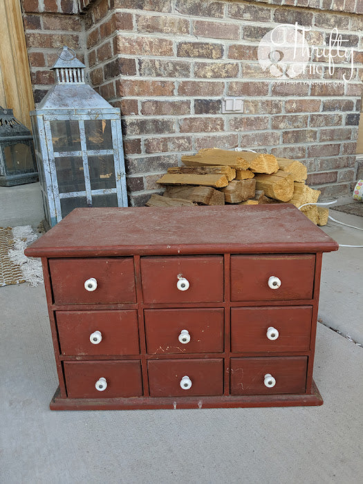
object width the metal lantern at <77, 144>: 0.33m
the metal lantern at <77, 144> camera range: 2.11m
est. length of the red brick at <142, 45>: 0.23m
direct distance the split log at <194, 180>–the metal lantern at <77, 144>: 0.47m
